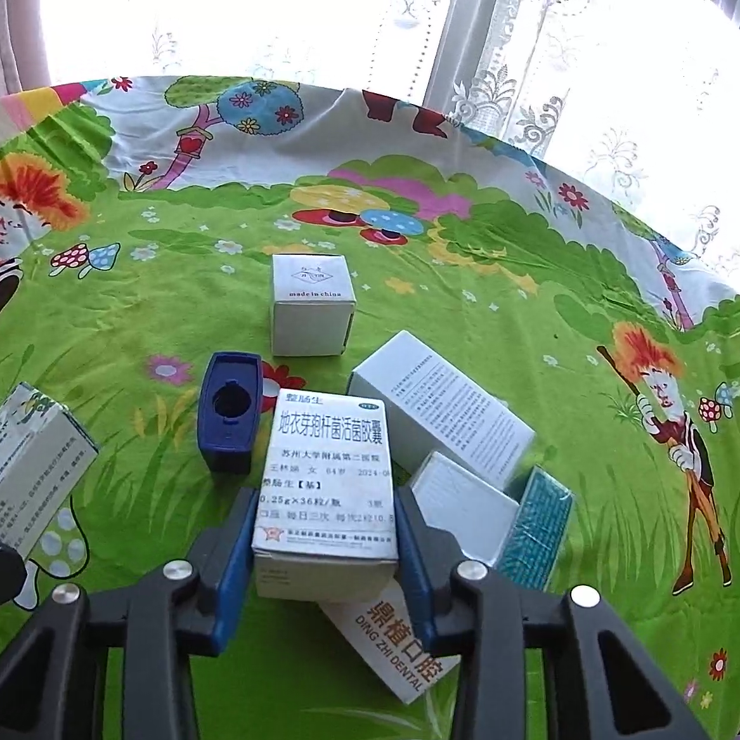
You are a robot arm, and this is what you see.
Which border of the image, left or right, is nearer to the teal box at 536,530?
1: right
2: left
1
Is the part of the teal box at 536,530 lost if only the right half of the frame is kept?
1: no
2: yes
1
